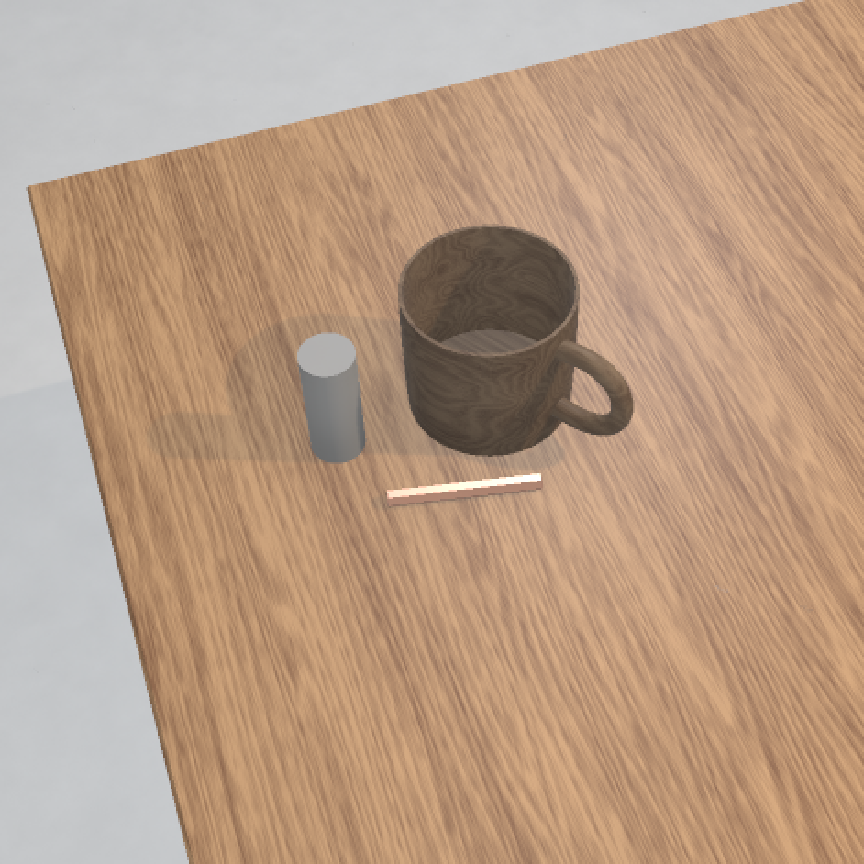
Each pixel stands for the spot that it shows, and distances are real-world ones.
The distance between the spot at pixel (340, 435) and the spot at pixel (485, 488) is 0.070m.
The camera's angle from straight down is 38°.
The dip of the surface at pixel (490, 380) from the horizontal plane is 90°.
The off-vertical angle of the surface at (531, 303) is 1°.
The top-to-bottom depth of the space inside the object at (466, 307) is 0.068m.
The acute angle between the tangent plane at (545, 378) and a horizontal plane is 89°.
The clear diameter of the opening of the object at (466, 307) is 0.077m.
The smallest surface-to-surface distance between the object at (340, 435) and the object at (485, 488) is 0.027m.
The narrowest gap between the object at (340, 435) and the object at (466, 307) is 0.024m.
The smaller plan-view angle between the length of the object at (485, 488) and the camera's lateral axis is 7°.
